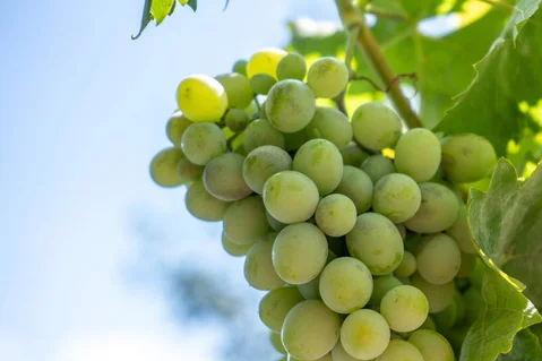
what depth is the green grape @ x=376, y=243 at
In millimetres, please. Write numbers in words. Three hundred thirty-nine millimetres
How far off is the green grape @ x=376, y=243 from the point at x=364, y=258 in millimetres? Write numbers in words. Six millimetres
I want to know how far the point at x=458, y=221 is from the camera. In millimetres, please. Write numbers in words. Three hundred seventy millimetres
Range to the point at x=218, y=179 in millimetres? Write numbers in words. Three hundred sixty millimetres
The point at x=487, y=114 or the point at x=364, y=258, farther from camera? The point at x=487, y=114
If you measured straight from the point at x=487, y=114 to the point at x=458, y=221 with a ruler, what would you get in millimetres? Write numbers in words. Sixty-three millimetres
